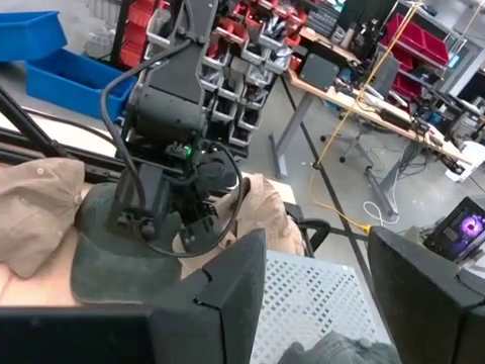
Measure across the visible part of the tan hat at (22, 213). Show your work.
Actual size ≈ 16.3 cm
Edges: (22, 164), (22, 276)
Apparent size = 276 − 164 = 112 px
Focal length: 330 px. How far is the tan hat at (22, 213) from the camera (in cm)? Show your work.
Depth = focal length × actual size / apparent size = 330 × 16.3 / 112 = 48.0 cm
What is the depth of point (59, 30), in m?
2.17
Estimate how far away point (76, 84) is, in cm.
200.6
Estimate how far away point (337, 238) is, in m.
2.44
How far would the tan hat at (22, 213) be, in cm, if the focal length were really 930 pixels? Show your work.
Depth = focal length × actual size / apparent size = 930 × 16.3 / 112 = 135.3 cm
